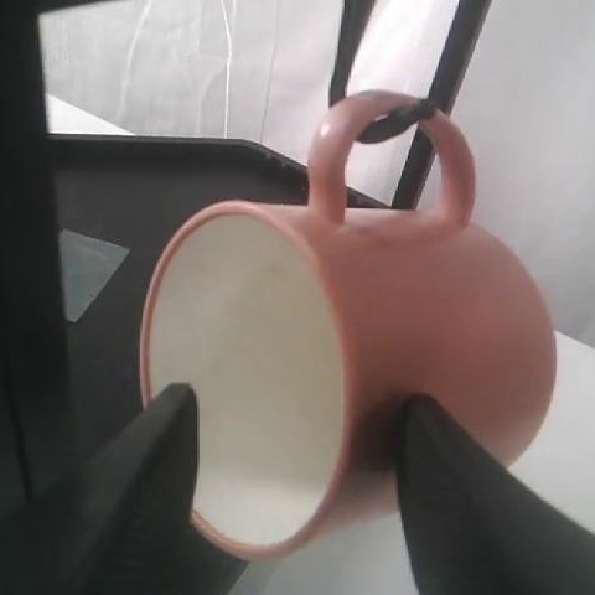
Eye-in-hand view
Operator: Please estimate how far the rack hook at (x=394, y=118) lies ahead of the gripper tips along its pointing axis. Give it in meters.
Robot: 0.040 meters
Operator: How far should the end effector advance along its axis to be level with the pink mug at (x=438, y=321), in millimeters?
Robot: 20 millimeters
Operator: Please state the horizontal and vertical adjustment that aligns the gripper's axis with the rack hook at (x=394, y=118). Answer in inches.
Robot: 0.9 inches to the right, then 2.2 inches up
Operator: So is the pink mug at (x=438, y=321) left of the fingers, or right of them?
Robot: Right
